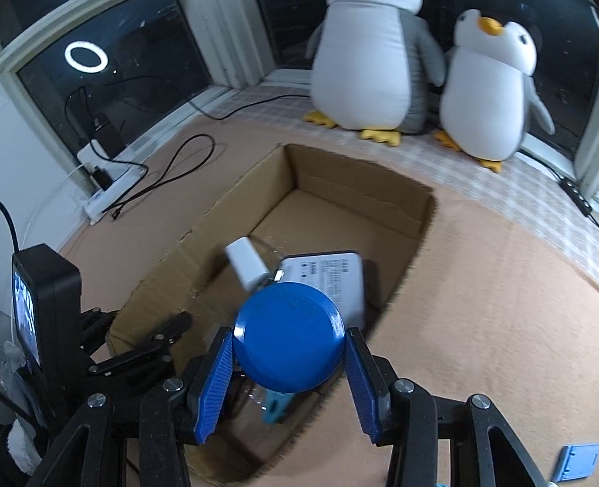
### How far off is the spot at pixel (422, 193) from whoever took this picture? Roughly is fine.
0.20 m

### delta depth the spot at pixel (280, 129) vs the spot at pixel (409, 406)? Roughly is fine.
0.34 m

### How far away from the viewer does the spot at pixel (433, 310) sit? Roughly is fine.
0.20 m

### Say whether the spot at pixel (311, 50) sits closer to the lens than the spot at pixel (286, 403) does. Write 1 for yes and 0 for no.
0

### What is the distance between the camera and the spot at pixel (112, 158)? Roughly is fine.
0.38 m

### Can you measure the spot at pixel (112, 158) to the spot at pixel (311, 50)? Roughly is fine.
0.39 m

### If you stretched a string from the spot at pixel (286, 403) straight to the spot at pixel (422, 193), how long would it be? Roughly is fine.
0.19 m

